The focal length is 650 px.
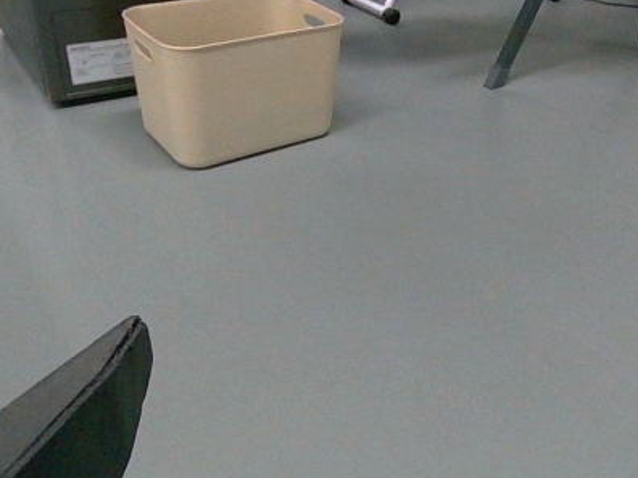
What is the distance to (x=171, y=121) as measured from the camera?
1156 millimetres

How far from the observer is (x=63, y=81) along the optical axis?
134.2 centimetres

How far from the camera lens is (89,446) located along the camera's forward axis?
0.275 feet

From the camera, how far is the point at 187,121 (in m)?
1.150

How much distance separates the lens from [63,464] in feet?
0.256
